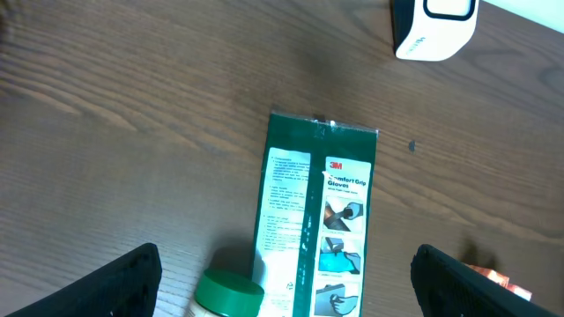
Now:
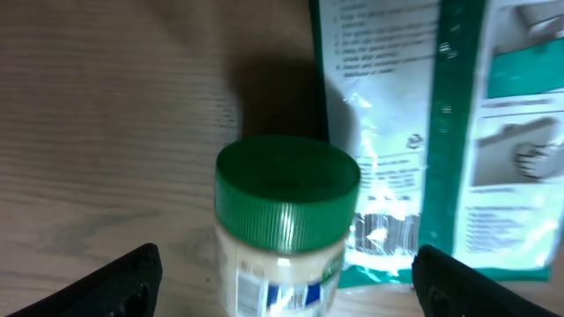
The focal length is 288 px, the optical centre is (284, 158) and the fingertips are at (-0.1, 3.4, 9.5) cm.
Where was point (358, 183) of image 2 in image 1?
[263, 295]
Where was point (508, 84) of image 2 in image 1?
[326, 266]
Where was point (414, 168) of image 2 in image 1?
[288, 300]
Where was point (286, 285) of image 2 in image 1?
out of view
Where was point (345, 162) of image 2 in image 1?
[258, 287]
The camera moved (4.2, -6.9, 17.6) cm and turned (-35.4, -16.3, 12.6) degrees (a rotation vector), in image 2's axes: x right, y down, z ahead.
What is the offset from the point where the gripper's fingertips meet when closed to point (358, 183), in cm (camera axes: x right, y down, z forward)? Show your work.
In image 1: (263, 295)
Lens distortion: small
With the camera's turn undone = (263, 295) rotated by (35.4, 16.3, -12.6) degrees = (356, 101)
Shift in y = 101 - 183 = -82 px
Pixels from centre = 101 - 158 = -57 px
Depth = (focal length * move down - pixels from centre * move ahead) / shift = (288 * (-6.9) - (-57) * 17.6) / (-82) = (-1987.2 - (-1003.2)) / (-82) = -984 / (-82) = 12.0 cm
Right of the camera = (x - centre x) * depth / focal length = (358 - 284) * 12.0 / 288 = 3.1 cm
Down from the camera = (y - centre y) * depth / focal length = (183 - 158) * 12.0 / 288 = 1.0 cm
Offset = (right, down, depth) - fingertips = (3.1, 1.0, 12.0) - (-0.1, 3.4, 9.5) = (3.2, -2.4, 2.5) cm
Between the fingers? no
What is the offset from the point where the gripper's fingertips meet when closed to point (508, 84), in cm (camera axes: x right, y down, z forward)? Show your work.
In image 1: (326, 266)
Lens distortion: small
With the camera's turn undone = (326, 266) rotated by (35.4, 16.3, -12.6) degrees = (420, 60)
Shift in x = 420 - 508 = -88 px
Pixels from centre = 420 - 284 = 136 px
Depth = (focal length * move right - pixels from centre * move ahead) / shift = (288 * 4.2 - 136 * 17.6) / (-88) = (1209.6 - 2393.6) / (-88) = -1184 / (-88) = 13.5 cm
Right of the camera ~ 10.7 cm
Down from the camera ~ -3.5 cm
Offset = (right, down, depth) - fingertips = (10.7, -3.5, 13.5) - (-0.1, 3.4, 9.5) = (10.8, -6.9, 4.0) cm
Between the fingers? no
